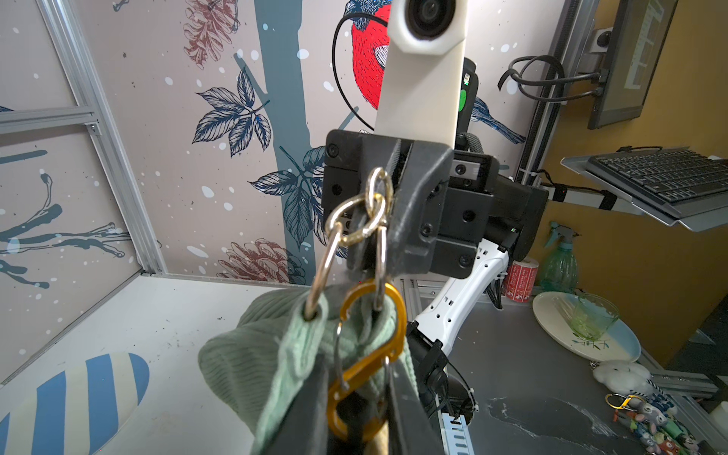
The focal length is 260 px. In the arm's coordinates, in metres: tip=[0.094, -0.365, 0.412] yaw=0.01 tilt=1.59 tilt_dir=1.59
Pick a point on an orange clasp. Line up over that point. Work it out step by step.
Orange clasp: pixel (397, 327)
Spot straight below the gripper: (359, 366)
Gap right in the image ≈ 0.011 m
Gap up in the image ≈ -0.007 m, ignoring height (the point only appears above the landing spot because of the viewpoint)
Image right, in the arm's axes = (cos(yaw), sin(yaw)) = (cos(0.01), sin(0.01)) = (1.000, 0.010)
Image up, in the arm's axes = (-sin(yaw), cos(yaw)) = (-0.010, 1.000)
Move = gap right × image right + gap up × image up = 0.011 × (1.000, 0.010) + (-0.007) × (-0.010, 1.000) = (0.011, -0.007) m
New position = tip + move = (0.094, -0.365) + (0.011, -0.007) = (0.105, -0.372) m
Length of the move = √(0.011² + (-0.007)²) = 0.013 m
Lined up before moving (within 0.02 m)? 0.013 < 0.02, so yes
